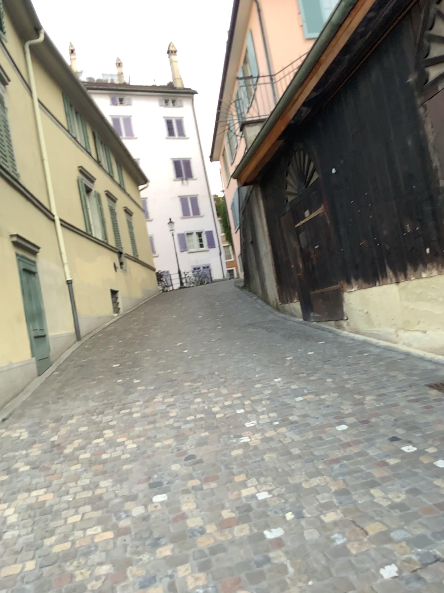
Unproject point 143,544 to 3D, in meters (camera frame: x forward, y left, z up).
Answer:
(2.64, 0.43, -1.34)

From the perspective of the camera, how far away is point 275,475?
10.6 feet

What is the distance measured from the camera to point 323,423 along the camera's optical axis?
4004 millimetres

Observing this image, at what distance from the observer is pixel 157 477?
136 inches

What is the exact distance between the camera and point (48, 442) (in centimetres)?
455

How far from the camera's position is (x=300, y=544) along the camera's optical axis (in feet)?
8.02

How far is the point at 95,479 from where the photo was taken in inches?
140

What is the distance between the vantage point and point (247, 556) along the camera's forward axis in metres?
2.42

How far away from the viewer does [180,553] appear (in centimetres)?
251

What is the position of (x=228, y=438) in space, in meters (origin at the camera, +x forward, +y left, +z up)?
(4.00, -0.05, -1.16)

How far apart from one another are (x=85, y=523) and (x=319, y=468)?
4.93 feet

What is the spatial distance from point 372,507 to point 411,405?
1639mm

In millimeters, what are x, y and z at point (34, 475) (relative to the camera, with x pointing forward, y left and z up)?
(3820, 1461, -1396)

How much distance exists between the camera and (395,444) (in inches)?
134
